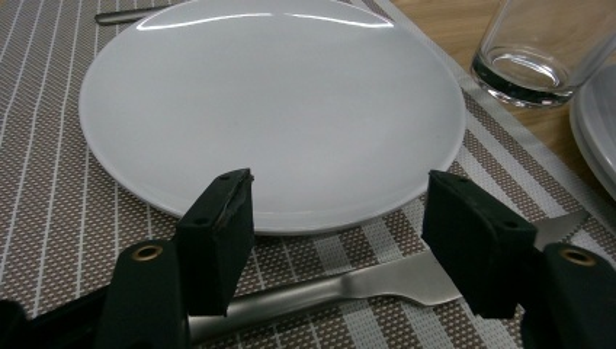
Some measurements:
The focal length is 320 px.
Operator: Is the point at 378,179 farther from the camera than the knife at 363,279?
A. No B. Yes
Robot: B
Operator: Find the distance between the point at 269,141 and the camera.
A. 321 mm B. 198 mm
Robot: B
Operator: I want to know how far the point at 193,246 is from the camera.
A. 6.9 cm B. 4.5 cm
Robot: A
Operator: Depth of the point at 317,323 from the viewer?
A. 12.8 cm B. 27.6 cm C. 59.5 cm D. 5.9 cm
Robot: A
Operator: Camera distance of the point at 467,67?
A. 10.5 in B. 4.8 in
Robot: A
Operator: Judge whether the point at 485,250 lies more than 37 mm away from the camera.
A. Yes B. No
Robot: A
